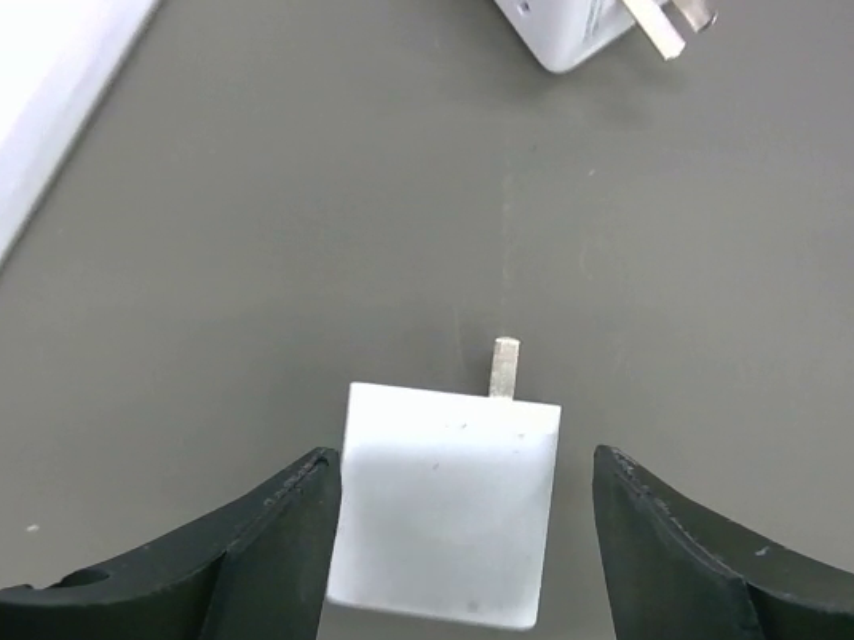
Query: How far must the arm move sideways so the gripper is aligned with the metal prong?
Result: Right 1.1 centimeters
Query: The white cube plug — depth?
Result: About 14.9 centimeters
Query: How far left or right should I steer the arm to line up with the white cube plug?
Result: Left 0.3 centimeters
Query: Project the fingertip-to-metal prong vector onto the approach axis: how long is it?
Result: About 3.0 centimeters
